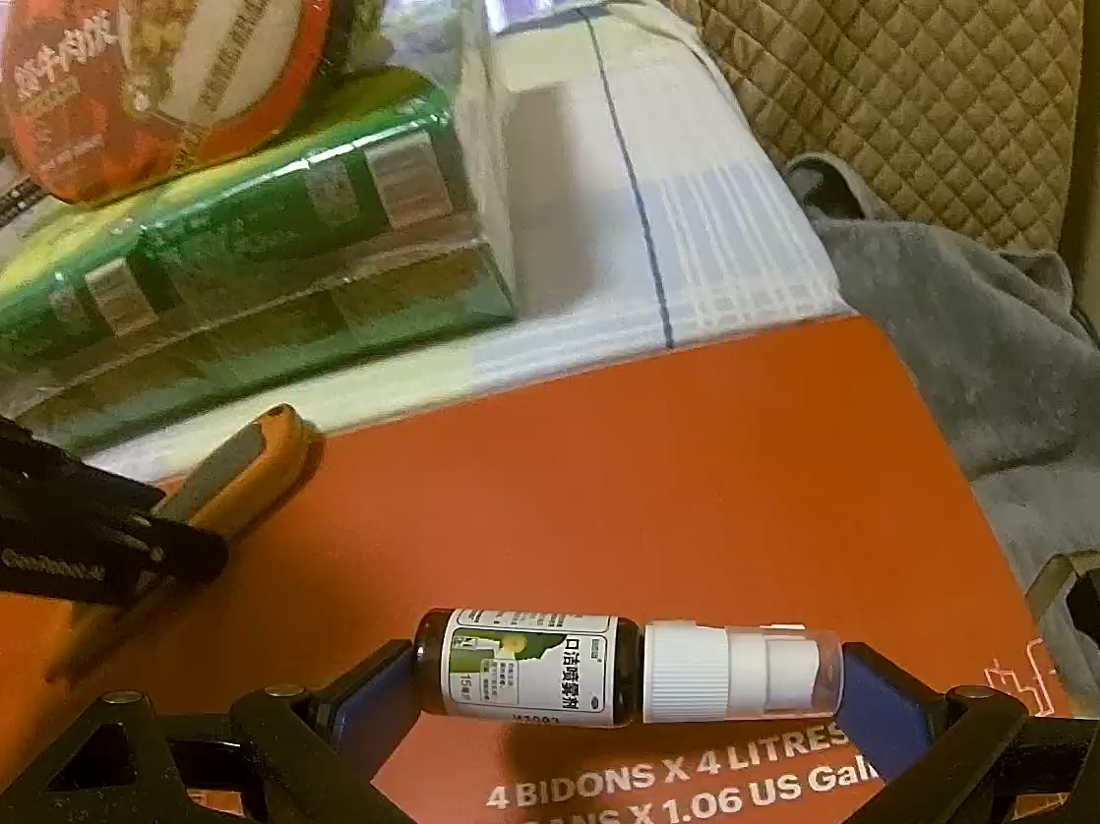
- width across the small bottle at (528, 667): 2 centimeters
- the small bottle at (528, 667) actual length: 8 centimeters
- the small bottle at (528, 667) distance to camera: 13 centimeters
